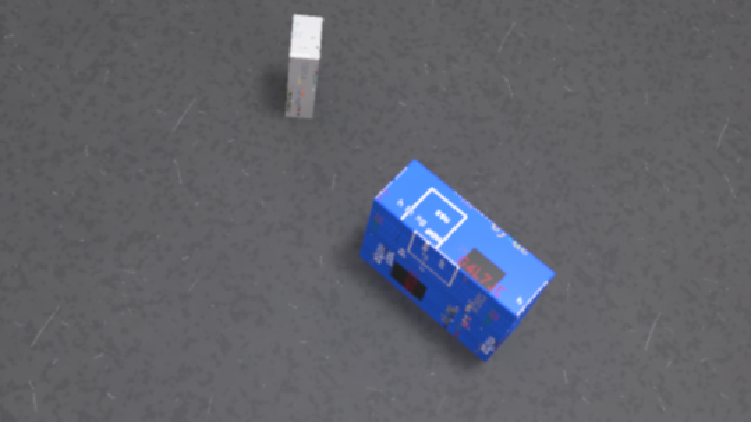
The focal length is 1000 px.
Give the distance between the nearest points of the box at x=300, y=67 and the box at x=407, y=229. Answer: 92 mm
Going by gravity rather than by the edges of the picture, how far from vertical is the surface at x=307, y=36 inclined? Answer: 90°
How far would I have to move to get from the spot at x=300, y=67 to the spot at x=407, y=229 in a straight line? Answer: 135 mm
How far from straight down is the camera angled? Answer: 28°
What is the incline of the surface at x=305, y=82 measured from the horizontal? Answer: 90°
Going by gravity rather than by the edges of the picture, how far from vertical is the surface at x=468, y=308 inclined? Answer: 0°
